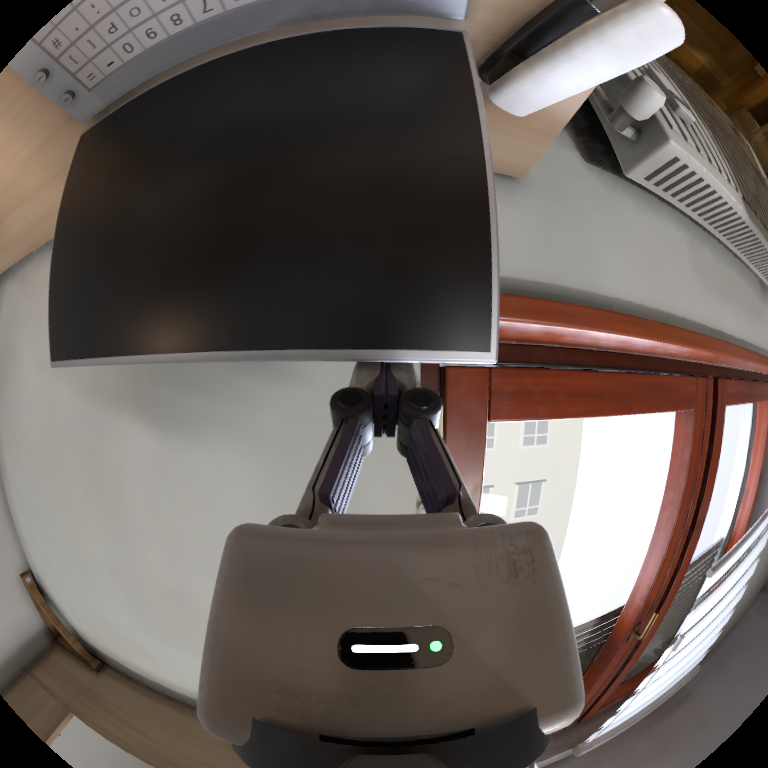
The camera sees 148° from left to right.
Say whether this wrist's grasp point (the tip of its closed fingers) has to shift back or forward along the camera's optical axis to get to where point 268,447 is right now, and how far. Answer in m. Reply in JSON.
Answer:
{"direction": "forward", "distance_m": 0.118}

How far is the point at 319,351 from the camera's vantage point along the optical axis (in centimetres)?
11.6

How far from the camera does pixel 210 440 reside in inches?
9.91

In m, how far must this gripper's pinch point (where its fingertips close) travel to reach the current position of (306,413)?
0.141

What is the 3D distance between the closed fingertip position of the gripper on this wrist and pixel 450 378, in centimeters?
21.5

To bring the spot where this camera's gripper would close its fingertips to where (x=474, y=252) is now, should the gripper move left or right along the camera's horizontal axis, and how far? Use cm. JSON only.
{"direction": "right", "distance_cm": 3.6}

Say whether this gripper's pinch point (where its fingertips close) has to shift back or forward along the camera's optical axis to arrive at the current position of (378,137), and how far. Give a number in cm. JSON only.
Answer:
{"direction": "back", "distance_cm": 4.0}

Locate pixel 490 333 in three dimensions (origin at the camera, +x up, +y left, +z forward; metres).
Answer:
(0.020, -0.042, 0.112)

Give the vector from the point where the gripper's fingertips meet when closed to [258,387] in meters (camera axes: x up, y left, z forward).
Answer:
(-0.009, 0.114, 0.117)

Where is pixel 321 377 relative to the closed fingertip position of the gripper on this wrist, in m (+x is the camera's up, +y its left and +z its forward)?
(0.000, 0.055, 0.119)

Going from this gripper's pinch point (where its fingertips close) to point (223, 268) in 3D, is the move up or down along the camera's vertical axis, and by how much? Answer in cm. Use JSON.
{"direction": "up", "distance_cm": 4.4}

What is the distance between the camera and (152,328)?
4.53 inches

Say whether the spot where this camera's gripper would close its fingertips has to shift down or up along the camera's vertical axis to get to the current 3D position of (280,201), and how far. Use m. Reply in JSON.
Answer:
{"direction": "up", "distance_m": 0.070}

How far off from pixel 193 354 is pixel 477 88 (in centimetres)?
18.8

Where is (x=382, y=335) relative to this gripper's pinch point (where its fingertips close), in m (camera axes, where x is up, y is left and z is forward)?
(0.013, 0.001, -0.023)

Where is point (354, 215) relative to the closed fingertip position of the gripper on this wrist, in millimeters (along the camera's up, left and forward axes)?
(60, 12, -32)

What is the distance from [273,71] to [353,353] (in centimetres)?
16.3

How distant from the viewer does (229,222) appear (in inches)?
4.14

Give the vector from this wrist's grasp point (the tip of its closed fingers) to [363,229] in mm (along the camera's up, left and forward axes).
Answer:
(54, 8, -31)

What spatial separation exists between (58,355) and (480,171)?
11.11 inches
